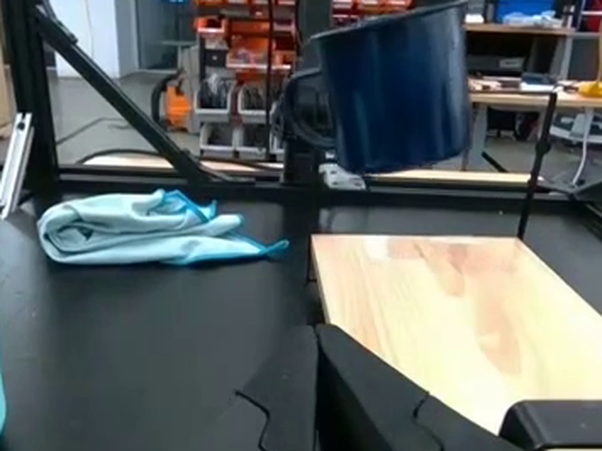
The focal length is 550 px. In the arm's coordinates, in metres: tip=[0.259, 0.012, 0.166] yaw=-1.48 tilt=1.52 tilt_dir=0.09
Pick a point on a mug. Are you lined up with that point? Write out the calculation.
Mug: pixel (395, 85)
Where the gripper would land if lowered straight down: below the image
Offset right in the image ~ 0.066 m
Offset up in the image ~ 0.229 m
Image right, in the arm's axes = (cos(yaw), sin(yaw)) = (cos(-1.48), sin(-1.48)) = (0.091, -0.996)
Image up, in the arm's axes = (-sin(yaw), cos(yaw)) = (0.996, 0.091)
Move = offset right * image right + offset up * image up = 0.066 * (0.091, -0.996) + 0.229 * (0.996, 0.091) = (0.234, -0.045) m
New position = tip + move = (0.259, 0.012) + (0.234, -0.045) = (0.493, -0.033) m
Distance to move = sqrt(0.234**2 + (-0.045)**2) = 0.238 m
Lined up (within 0.02 m)? 0.238 >= 0.02, so no
